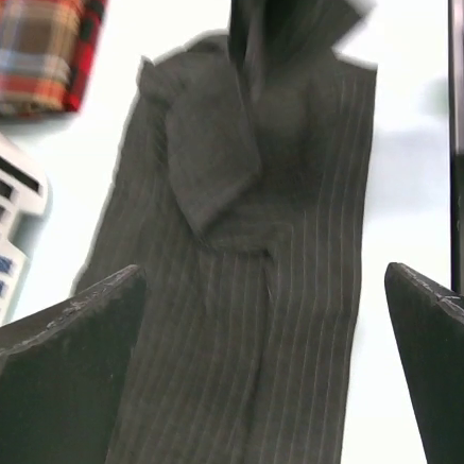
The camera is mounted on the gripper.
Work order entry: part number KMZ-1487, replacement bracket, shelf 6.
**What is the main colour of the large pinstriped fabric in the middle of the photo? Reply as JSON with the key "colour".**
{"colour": "dark grey"}

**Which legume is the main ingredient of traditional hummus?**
Chickpeas

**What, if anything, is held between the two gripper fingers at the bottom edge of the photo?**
Nothing; they are open

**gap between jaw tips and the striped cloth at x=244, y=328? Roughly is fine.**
9 inches.

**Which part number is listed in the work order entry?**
KMZ-1487

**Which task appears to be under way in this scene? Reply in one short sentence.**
A piece of fabric seems to be being handled or folded on a white surface.

